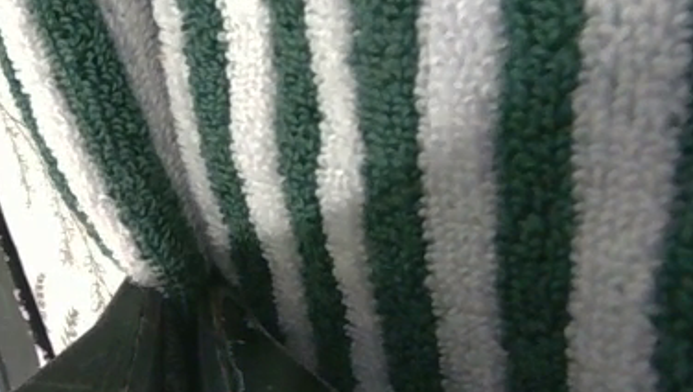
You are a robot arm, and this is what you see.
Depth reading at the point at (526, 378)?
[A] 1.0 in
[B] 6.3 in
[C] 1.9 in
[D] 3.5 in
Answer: D
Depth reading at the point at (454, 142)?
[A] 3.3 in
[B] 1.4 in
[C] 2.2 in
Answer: A
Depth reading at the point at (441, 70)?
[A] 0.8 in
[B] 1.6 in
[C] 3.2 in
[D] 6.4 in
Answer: C
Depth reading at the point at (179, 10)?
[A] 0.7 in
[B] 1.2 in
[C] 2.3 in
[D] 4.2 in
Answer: D
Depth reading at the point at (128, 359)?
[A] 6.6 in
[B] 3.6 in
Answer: B
